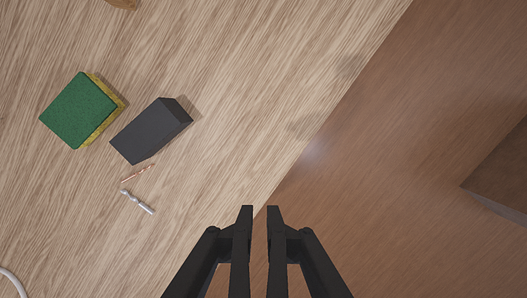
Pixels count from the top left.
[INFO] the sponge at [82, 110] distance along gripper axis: 17.2 cm
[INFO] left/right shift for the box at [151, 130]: left 15.2 cm
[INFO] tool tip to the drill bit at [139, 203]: 30.2 cm
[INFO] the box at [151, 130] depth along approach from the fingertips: 14.7 cm
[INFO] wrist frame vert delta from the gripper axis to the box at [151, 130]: up 4.5 cm
